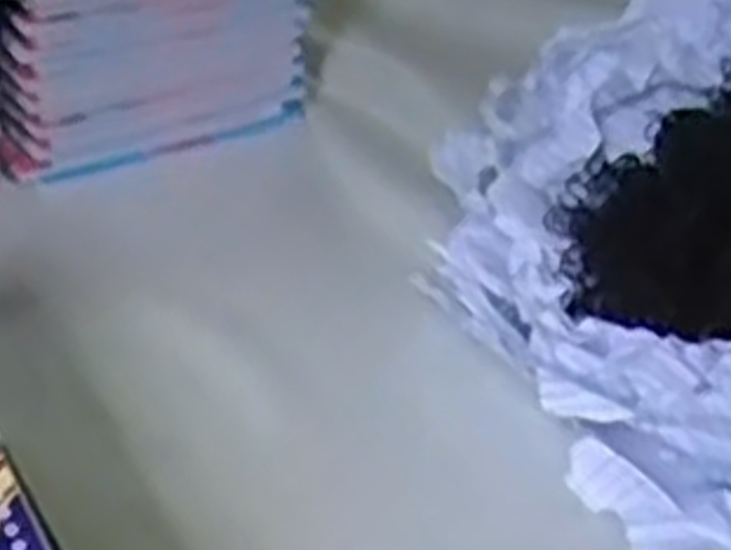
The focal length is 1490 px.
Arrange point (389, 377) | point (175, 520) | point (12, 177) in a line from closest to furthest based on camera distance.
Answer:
point (175, 520) → point (389, 377) → point (12, 177)

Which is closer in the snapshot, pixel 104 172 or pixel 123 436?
pixel 123 436

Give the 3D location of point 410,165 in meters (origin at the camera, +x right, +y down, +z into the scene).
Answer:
(0.022, -0.054, 0.738)

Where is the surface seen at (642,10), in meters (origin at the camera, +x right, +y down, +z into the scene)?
(0.125, -0.120, 0.685)

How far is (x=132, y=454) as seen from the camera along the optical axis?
0.57 meters

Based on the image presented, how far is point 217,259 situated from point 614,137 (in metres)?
0.19

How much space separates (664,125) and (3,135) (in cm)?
30.6

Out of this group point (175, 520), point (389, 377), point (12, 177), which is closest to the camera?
point (175, 520)

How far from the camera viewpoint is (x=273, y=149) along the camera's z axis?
766mm

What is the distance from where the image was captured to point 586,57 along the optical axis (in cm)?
64.3

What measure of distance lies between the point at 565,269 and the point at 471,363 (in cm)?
5.4

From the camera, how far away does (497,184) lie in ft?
2.08

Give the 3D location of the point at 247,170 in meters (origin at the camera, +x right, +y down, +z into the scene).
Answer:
(-0.059, -0.053, 0.750)

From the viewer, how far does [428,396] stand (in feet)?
1.93

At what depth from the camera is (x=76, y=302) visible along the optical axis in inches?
25.38

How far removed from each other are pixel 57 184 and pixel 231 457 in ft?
0.67

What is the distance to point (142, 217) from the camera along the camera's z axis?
2.323 feet

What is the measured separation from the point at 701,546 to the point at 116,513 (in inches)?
8.25

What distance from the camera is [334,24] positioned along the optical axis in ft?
2.86

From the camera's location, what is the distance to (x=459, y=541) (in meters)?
0.53

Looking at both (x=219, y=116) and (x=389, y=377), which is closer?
(x=389, y=377)

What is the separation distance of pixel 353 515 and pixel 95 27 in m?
0.28

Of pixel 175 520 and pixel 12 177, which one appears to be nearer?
pixel 175 520
